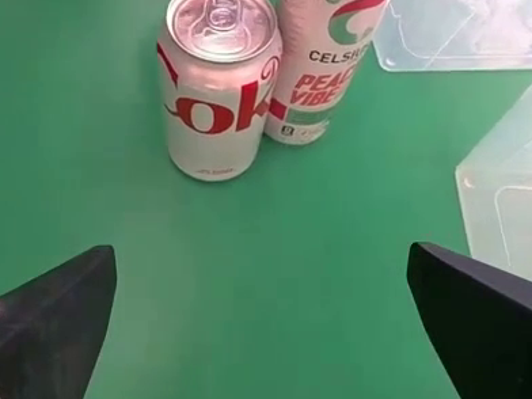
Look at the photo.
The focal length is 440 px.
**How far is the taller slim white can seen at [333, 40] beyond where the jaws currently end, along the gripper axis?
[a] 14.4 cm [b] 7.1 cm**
[a] 14.4 cm

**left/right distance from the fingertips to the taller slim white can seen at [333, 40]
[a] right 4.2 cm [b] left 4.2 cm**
[a] right 4.2 cm

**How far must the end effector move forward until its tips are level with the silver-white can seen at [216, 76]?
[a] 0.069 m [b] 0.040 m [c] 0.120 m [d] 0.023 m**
[c] 0.120 m

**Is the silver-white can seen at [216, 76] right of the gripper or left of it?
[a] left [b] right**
[a] left

